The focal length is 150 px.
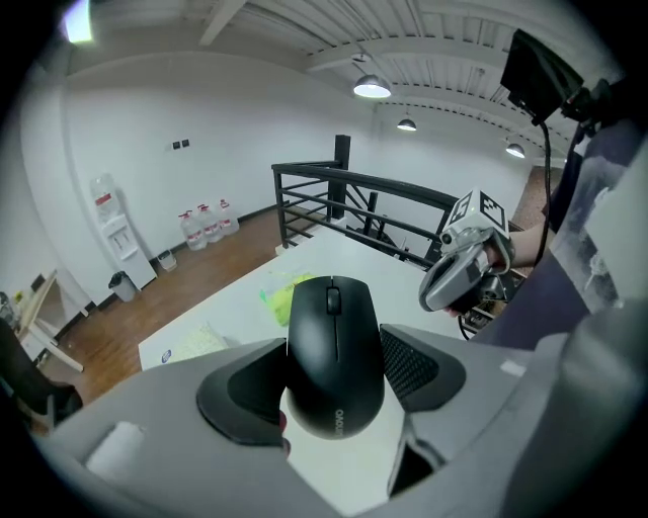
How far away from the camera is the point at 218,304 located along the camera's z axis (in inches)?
13.90

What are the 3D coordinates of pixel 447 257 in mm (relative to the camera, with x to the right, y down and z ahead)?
(186, 2, 203)

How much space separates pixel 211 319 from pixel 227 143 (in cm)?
253.2

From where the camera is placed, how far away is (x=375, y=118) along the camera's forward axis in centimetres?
372.0

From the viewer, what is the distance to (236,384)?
0.05m

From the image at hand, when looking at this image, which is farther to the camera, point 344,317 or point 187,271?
point 187,271

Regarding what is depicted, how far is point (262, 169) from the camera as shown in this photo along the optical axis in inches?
89.82

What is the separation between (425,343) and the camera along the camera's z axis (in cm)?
6.5

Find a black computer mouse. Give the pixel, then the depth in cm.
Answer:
(334, 353), 8.5 cm

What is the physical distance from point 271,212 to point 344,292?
9.774 ft

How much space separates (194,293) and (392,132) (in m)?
5.87

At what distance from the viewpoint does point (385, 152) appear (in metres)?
4.11

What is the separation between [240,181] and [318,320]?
2.71 meters

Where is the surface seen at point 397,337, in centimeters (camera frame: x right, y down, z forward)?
(4.3, 5.0, 8.2)

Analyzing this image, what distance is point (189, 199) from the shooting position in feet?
5.29

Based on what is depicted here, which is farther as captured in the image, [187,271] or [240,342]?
[187,271]

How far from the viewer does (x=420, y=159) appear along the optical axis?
364.8 centimetres

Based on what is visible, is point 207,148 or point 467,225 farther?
point 207,148
